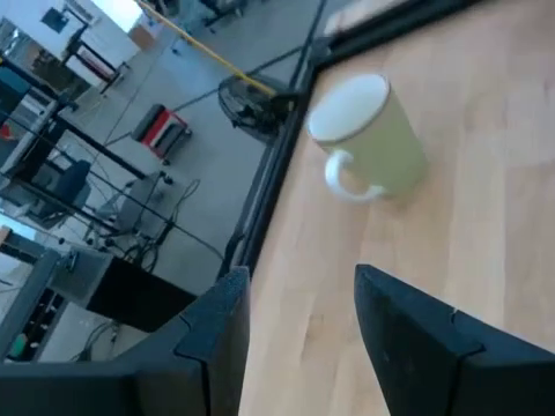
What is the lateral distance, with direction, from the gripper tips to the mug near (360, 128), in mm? right 78 mm
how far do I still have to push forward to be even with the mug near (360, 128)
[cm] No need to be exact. 26 cm
